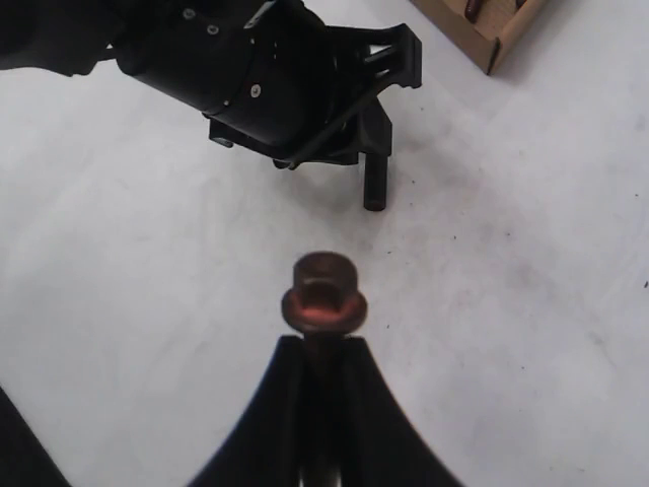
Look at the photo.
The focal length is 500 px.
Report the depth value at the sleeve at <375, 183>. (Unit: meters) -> 0.324 m
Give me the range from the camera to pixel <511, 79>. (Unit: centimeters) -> 33.1 cm
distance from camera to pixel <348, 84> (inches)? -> 9.2 in
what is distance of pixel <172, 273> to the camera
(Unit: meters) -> 0.353 m
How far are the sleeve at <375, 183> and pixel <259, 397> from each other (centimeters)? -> 24.0 cm
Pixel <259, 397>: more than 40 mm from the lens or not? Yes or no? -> yes
